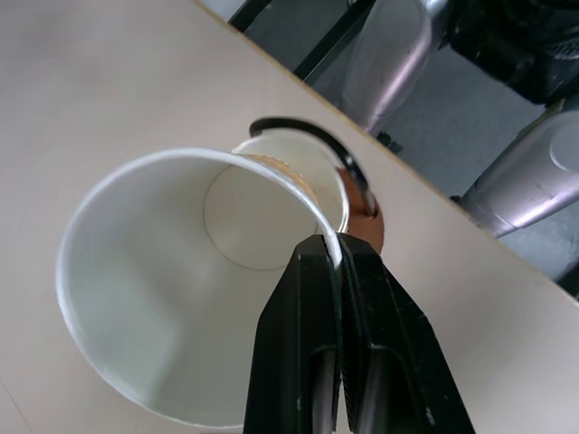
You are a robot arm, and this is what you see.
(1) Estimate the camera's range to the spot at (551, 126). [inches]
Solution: That's 14.1 inches.
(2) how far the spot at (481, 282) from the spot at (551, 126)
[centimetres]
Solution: It comes to 21.5 centimetres.
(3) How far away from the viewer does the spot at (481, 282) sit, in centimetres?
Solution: Maybe 25.6 centimetres.
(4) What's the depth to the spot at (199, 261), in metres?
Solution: It's 0.149 metres away.
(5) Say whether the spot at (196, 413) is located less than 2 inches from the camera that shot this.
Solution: no
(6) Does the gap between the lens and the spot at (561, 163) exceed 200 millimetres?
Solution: yes
